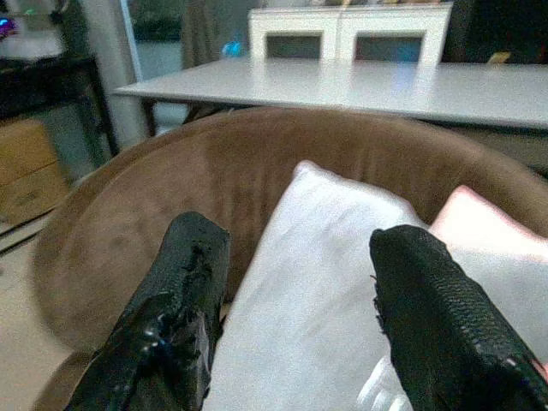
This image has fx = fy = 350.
The distance from the camera to point x=440, y=188 is 51.8 cm.
In this image, the depth of point x=266, y=179 is roughly 61.5 cm.
A straight line from point x=145, y=113 to point x=101, y=181 would be 44.0 cm long.
The scene depth at point x=101, y=181 is 57.5 cm.
The picture puts point x=380, y=163 at a depth of 56.6 cm.
Comparing how far point x=145, y=113 and point x=211, y=163 are from the camera, the farther is point x=145, y=113.
